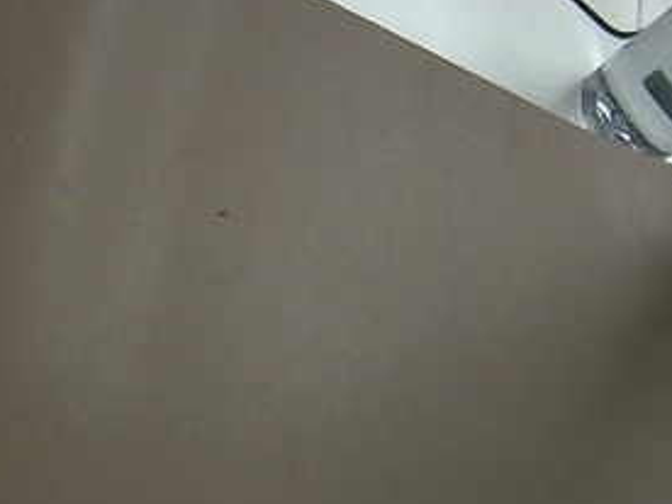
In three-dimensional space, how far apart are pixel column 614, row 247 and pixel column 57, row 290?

26.0 centimetres.

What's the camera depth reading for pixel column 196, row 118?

42.7 centimetres.

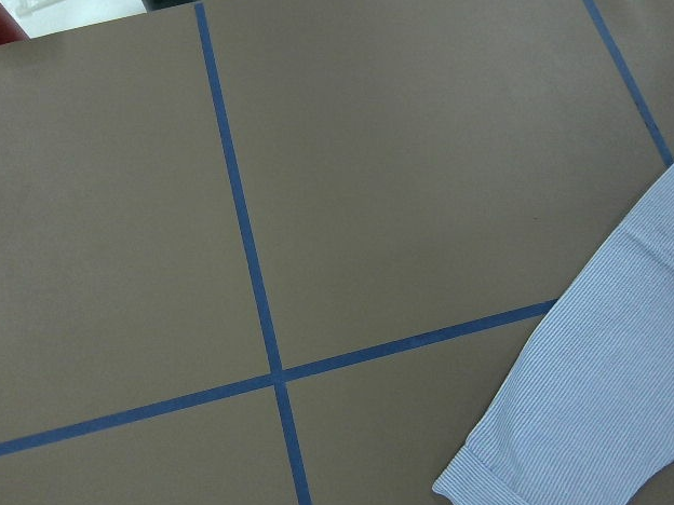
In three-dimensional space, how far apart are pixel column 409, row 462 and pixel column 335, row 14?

44.2 centimetres.

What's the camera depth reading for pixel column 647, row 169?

47.4 centimetres.

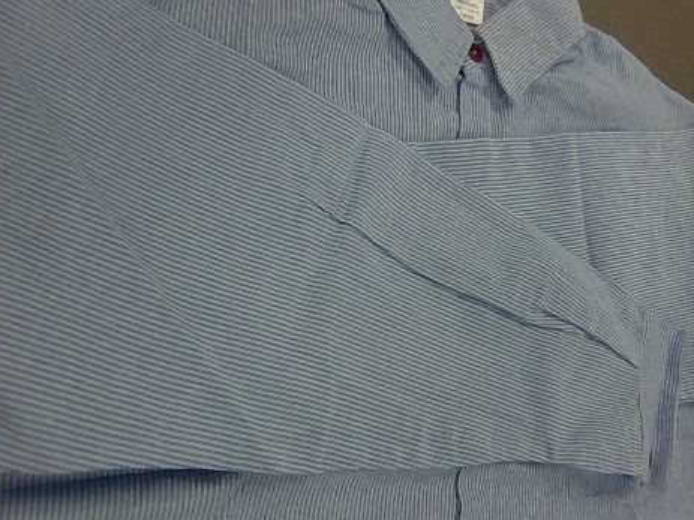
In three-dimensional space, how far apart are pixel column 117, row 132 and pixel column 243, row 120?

6.1 centimetres.

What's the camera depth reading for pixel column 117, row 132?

31.3 centimetres.

